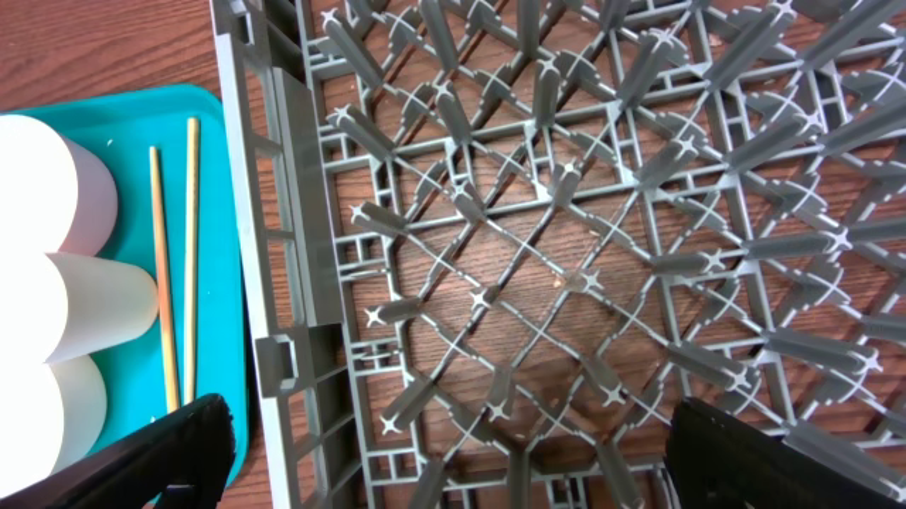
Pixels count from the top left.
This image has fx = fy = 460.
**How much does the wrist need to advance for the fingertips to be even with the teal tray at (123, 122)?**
11.9 inches

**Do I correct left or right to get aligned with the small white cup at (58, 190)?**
Left

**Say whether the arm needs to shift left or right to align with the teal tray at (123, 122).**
Left

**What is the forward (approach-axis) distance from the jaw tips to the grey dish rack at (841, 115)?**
8.0 inches

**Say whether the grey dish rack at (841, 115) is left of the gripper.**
Nope

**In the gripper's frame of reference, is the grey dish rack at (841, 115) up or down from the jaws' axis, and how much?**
Up: 1.4 inches

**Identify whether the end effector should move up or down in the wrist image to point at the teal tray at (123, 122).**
Up

